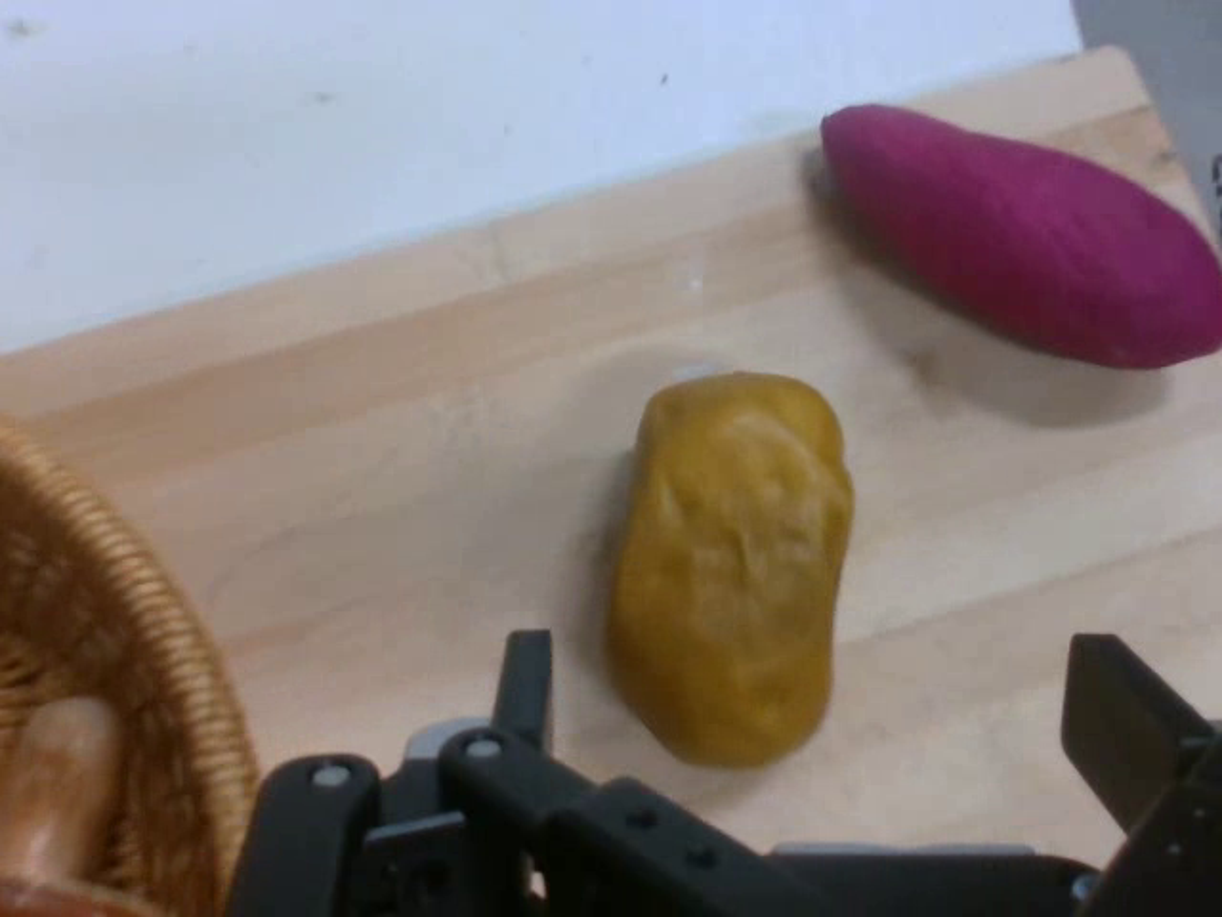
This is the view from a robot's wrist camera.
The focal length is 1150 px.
### Which way, right or left in the image, would the potato located at (736, 562) be shoved if the brown mushroom located at (58, 795) were pushed straight into it?
right

### With the camera turned upside down around its lens axis, which side of the potato located at (736, 562) would the brown mushroom located at (58, 795) be on, left or right?
right

### Reading the image line by line, starting at the top like a page of text, which of the brown mushroom located at (58, 795) or the potato located at (736, 562) comes earlier?
the potato

